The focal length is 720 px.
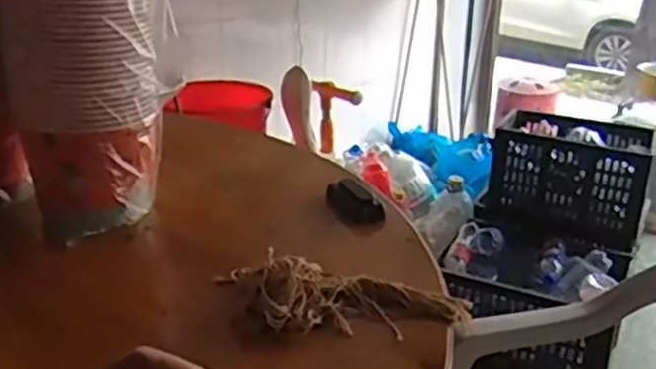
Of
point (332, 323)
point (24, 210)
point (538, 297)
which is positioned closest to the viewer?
point (332, 323)

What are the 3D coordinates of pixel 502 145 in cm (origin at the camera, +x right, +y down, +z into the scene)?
(50.8, -11.5, 206.1)

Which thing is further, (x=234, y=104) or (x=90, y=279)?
(x=234, y=104)

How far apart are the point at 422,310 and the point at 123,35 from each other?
1.466ft

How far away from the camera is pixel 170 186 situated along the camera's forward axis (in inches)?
40.77

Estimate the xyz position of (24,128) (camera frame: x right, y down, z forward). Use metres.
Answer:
(-0.345, -0.064, 0.869)

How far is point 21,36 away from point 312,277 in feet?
1.396

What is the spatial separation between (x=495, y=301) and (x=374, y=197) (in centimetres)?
90.6

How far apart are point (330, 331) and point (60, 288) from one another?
0.976 feet

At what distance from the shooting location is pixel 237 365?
2.205 ft

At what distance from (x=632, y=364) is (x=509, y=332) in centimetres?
111.8

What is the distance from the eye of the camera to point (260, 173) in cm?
108.2

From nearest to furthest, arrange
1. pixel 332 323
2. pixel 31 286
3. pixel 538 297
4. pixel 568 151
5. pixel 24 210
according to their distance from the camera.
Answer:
pixel 332 323
pixel 31 286
pixel 24 210
pixel 538 297
pixel 568 151

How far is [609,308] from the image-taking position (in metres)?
0.986

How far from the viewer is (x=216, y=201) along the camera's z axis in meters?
1.011

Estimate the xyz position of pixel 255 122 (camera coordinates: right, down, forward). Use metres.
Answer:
(-0.190, -0.166, 1.963)

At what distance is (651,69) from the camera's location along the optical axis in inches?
101.16

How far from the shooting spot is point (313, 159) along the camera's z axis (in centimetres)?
112.2

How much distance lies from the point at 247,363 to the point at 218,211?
0.349 m

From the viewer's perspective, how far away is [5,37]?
2.783ft

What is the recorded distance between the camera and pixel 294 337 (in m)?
0.704

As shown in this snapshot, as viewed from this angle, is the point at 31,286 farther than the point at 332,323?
Yes

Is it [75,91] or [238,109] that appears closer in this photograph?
[75,91]
